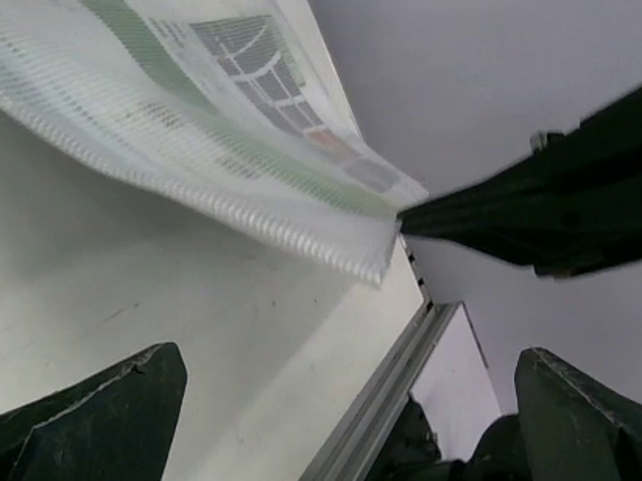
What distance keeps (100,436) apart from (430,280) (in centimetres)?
62.0

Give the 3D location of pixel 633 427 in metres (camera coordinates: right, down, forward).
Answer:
(0.047, 0.028, 0.087)

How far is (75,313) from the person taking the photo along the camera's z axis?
294 mm

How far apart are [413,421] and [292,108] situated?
0.29m

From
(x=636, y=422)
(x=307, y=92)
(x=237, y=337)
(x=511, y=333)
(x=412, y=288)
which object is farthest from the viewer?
(x=511, y=333)

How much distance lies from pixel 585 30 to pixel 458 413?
0.40 metres

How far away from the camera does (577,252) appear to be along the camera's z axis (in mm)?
287

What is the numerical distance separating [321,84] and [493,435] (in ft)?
1.10

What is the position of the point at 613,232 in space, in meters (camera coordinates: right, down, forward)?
(0.125, -0.004, 0.254)

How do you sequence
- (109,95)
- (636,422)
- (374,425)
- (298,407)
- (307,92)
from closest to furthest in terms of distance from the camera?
(636,422)
(109,95)
(298,407)
(374,425)
(307,92)

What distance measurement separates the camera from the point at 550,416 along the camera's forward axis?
11.4cm

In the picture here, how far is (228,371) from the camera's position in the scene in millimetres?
367

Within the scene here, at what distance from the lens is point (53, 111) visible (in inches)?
10.55

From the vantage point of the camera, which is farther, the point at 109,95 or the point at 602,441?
the point at 109,95

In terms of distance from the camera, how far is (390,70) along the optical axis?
0.64 meters

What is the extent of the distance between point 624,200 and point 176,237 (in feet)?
0.78

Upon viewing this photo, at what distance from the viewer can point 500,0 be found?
0.57 metres

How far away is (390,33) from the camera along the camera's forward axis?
0.62m

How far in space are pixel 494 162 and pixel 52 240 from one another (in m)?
0.46

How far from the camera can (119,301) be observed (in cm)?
31.7

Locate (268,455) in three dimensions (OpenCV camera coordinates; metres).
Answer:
(-0.033, 0.135, 0.376)

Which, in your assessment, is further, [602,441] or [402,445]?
[402,445]

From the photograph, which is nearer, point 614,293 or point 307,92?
point 307,92
